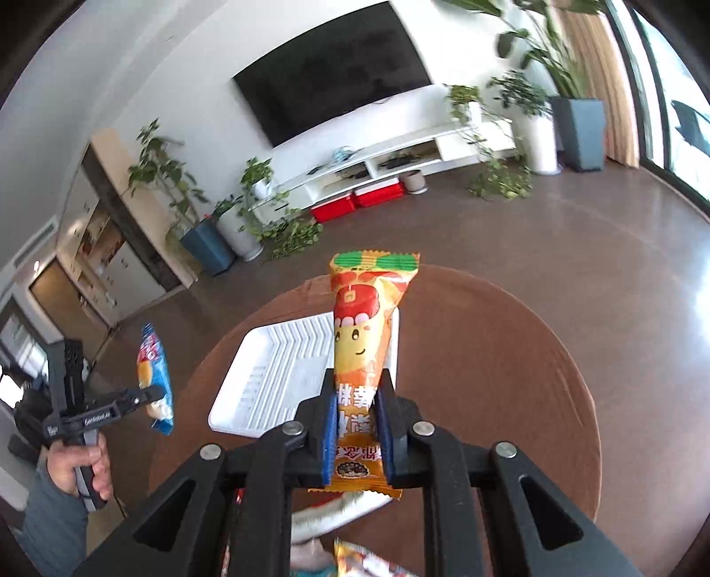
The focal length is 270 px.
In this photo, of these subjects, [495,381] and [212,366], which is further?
[212,366]

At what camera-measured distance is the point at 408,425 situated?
7.6 cm

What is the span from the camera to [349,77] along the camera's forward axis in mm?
1335

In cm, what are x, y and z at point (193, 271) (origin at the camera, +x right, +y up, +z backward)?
(-174.7, 39.2, -252.6)

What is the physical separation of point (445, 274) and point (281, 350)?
26.2 centimetres

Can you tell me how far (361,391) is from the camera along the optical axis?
0.09 metres

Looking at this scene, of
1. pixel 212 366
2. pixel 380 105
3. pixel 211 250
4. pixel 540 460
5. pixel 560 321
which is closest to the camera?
pixel 540 460

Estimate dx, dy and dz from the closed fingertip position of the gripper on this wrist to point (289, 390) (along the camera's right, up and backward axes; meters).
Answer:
(-0.086, -0.069, -0.200)

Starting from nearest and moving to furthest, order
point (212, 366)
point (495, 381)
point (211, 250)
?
point (495, 381) → point (212, 366) → point (211, 250)

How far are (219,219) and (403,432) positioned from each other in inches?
88.73

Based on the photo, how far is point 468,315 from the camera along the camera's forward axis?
0.972 feet

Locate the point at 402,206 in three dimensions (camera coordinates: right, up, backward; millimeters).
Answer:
(302, 665, -1670)

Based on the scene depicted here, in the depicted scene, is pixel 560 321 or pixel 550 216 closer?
pixel 560 321

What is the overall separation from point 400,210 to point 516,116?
1042 mm

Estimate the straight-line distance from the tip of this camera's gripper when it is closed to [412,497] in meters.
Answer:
0.14

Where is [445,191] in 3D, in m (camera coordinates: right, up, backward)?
(0.582, 0.758, -1.585)

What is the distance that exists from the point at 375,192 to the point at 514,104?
116.4 centimetres

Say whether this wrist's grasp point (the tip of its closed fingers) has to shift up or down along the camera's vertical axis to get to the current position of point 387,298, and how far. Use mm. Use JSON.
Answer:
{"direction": "up", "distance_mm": 40}

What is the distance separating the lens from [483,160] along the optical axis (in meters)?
1.37

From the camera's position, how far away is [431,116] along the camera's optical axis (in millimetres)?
1486

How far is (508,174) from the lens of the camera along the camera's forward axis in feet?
4.22

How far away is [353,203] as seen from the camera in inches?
73.93

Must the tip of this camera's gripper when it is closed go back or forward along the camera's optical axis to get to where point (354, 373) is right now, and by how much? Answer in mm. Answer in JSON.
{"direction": "back", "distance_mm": 35}

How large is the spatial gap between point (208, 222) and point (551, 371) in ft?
7.99

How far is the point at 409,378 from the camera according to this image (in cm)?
27.4

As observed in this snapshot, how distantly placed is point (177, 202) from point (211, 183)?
395 mm

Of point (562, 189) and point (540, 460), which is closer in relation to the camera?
point (540, 460)
